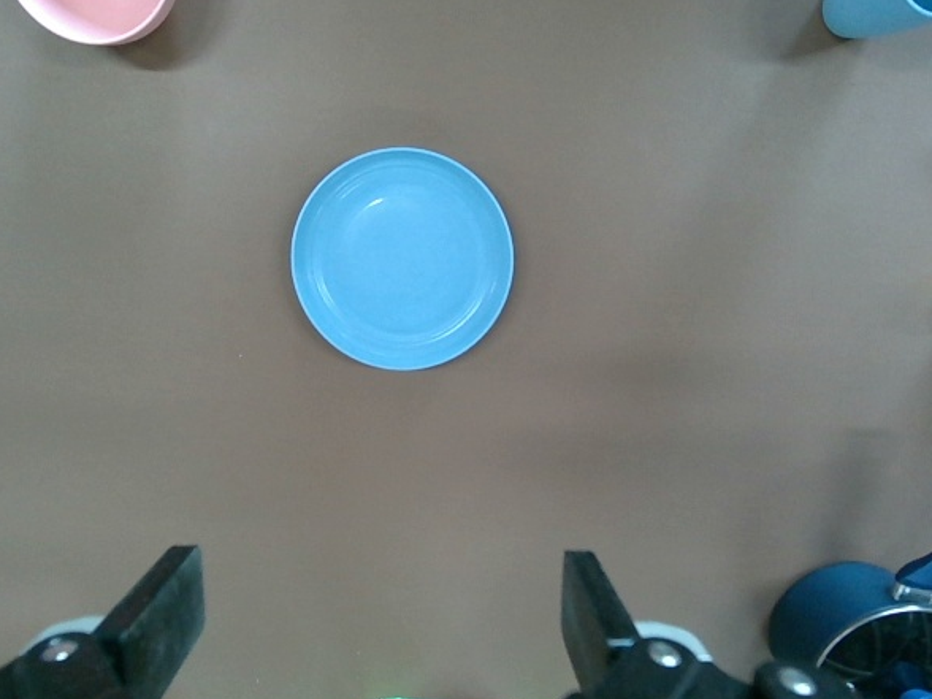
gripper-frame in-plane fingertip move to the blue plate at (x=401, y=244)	left by 1 centimetre and up by 10 centimetres
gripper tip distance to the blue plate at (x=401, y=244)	42 centimetres
